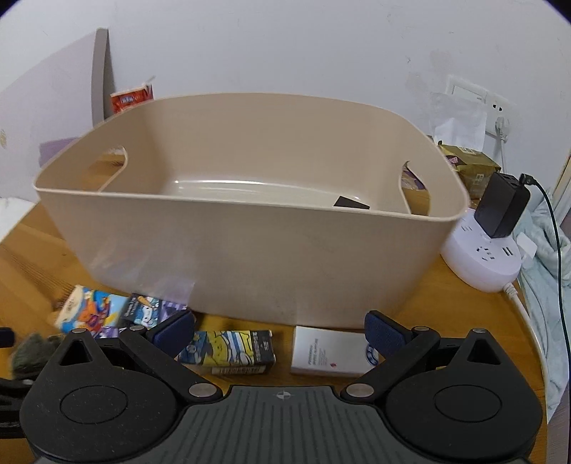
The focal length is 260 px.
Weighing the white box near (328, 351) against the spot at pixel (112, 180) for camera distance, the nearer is the white box near (328, 351).
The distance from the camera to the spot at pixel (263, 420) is 48 millimetres.
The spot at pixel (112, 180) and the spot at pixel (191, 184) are 107 millimetres apart.
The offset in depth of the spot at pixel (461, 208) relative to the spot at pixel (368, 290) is -30 millimetres.
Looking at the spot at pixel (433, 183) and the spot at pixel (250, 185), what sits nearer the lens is the spot at pixel (433, 183).
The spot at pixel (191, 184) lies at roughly 314 millimetres from the camera.
